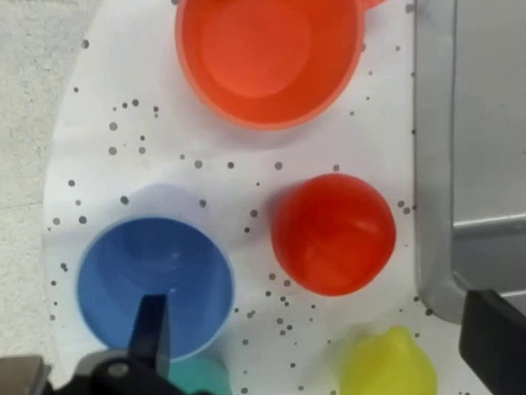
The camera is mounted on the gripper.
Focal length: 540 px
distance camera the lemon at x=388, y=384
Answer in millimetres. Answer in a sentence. Seen from the camera, the lemon at x=388, y=384 lies at a depth of 211 millimetres.
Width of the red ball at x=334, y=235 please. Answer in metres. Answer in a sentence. From the image, the width of the red ball at x=334, y=235 is estimated at 0.045 metres.
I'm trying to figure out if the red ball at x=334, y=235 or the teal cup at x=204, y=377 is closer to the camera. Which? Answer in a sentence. Of the red ball at x=334, y=235 and the teal cup at x=204, y=377, the shallower in depth is the red ball.
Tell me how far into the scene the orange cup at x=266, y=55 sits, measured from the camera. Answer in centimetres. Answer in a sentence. From where the picture was taken, the orange cup at x=266, y=55 is about 20.4 centimetres away.
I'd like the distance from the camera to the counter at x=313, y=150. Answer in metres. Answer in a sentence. The depth of the counter at x=313, y=150 is 0.216 metres.
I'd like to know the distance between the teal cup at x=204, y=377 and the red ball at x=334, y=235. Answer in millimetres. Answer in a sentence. The vector from the teal cup at x=204, y=377 to the red ball at x=334, y=235 has a length of 80 millimetres.
